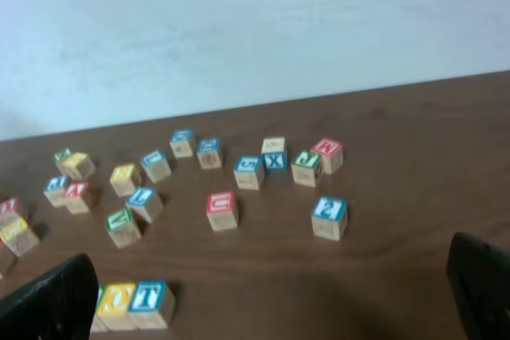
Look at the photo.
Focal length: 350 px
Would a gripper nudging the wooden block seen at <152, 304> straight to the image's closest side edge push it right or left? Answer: left
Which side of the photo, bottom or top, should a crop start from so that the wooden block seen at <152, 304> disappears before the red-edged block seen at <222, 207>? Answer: bottom
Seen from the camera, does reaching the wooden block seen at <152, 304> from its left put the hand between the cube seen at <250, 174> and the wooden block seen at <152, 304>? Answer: no
